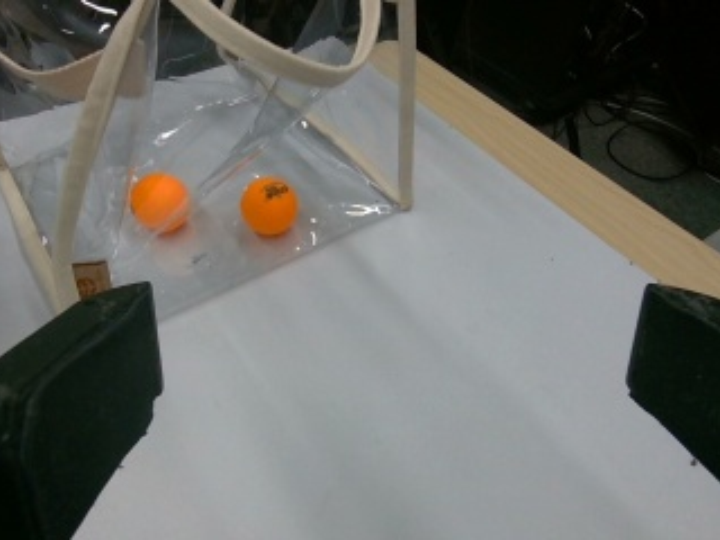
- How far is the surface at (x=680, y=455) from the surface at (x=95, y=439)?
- ~30.6 centimetres
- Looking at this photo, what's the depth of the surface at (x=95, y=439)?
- ~6.5 centimetres
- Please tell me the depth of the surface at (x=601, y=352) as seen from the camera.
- ~31.0 centimetres
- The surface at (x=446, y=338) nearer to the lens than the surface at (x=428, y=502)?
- no
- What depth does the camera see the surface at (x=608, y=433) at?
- ~27.5 centimetres
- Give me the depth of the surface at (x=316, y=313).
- ~31.4 centimetres
